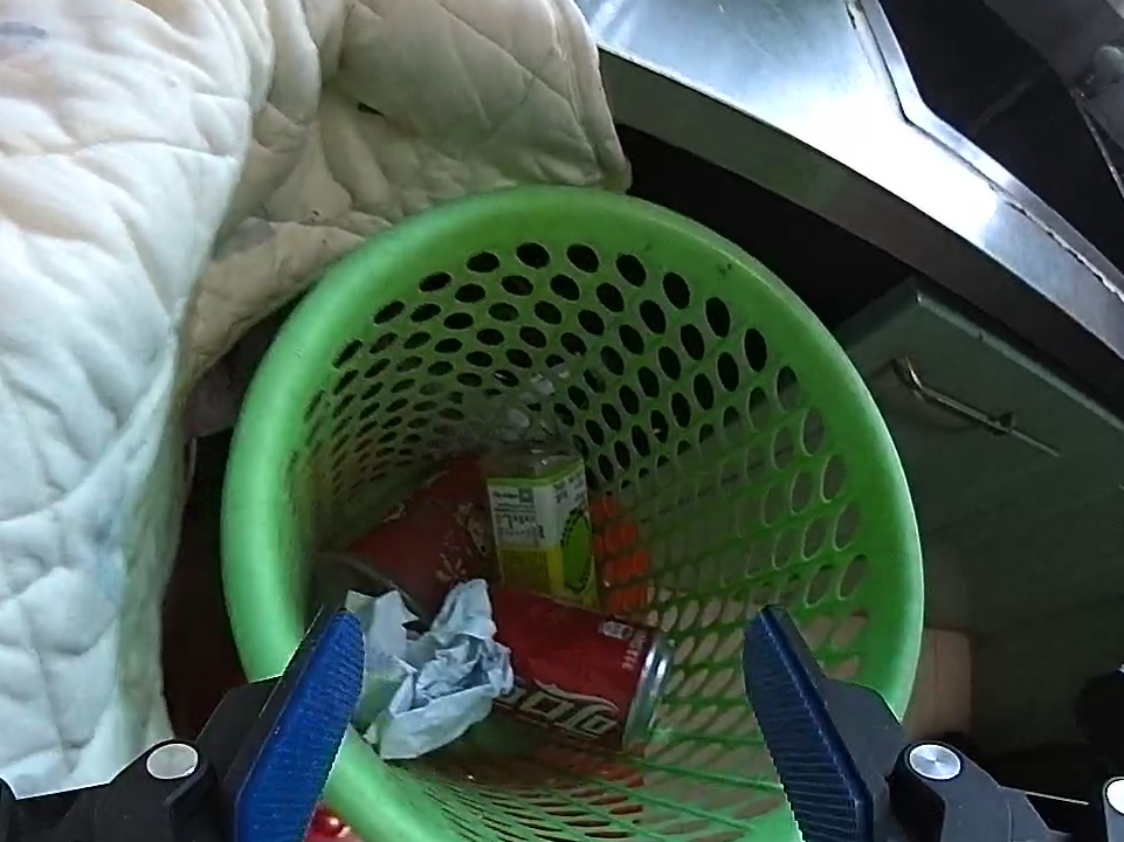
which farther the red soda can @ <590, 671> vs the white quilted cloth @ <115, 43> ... the red soda can
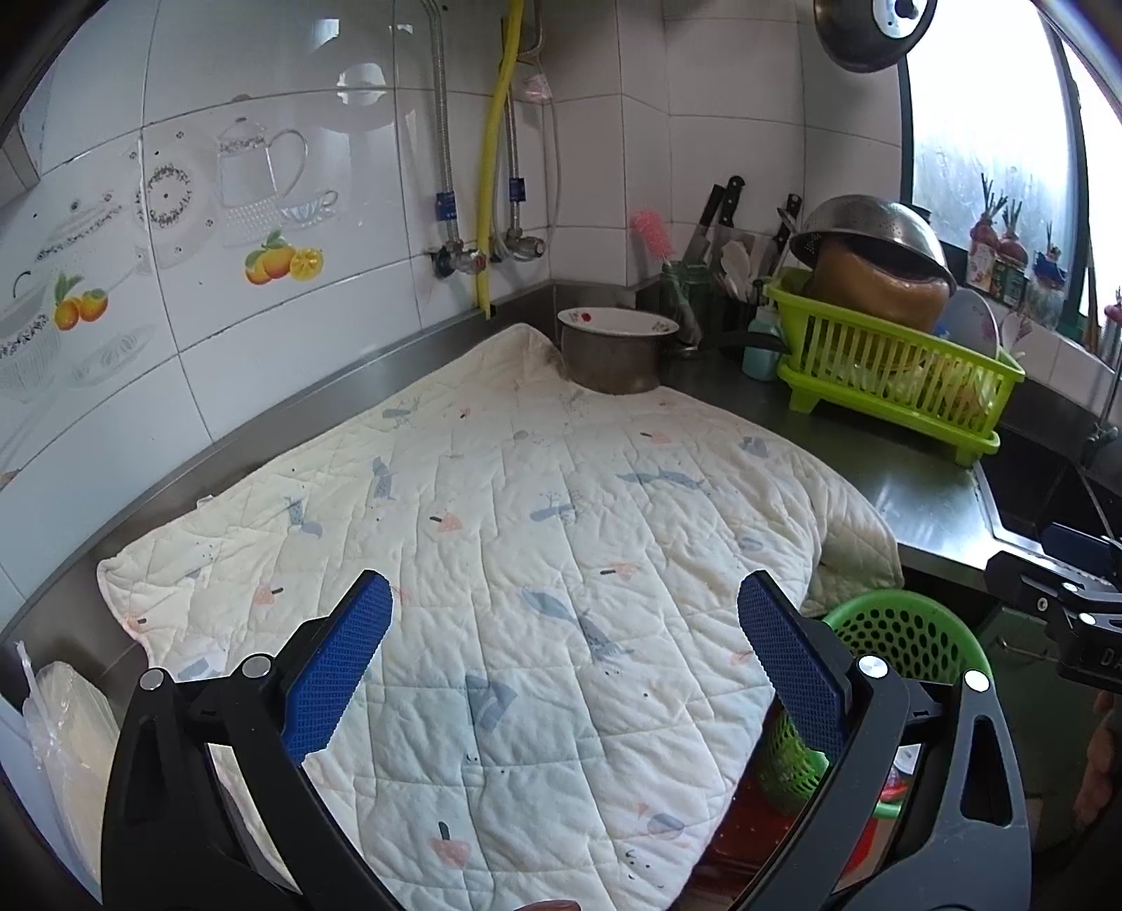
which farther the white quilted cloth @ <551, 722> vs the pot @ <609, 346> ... the pot
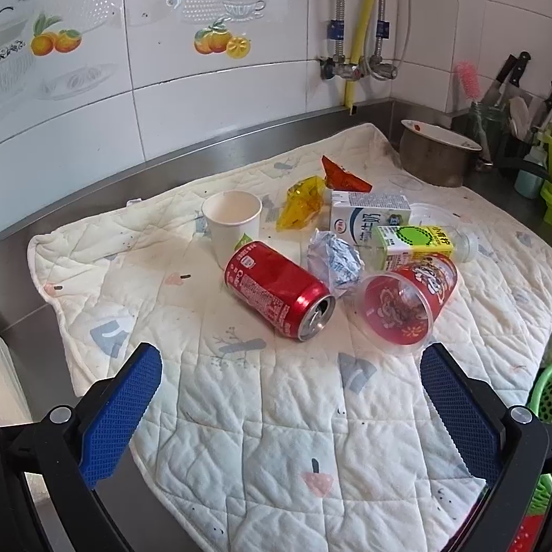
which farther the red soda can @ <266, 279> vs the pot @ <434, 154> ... the pot
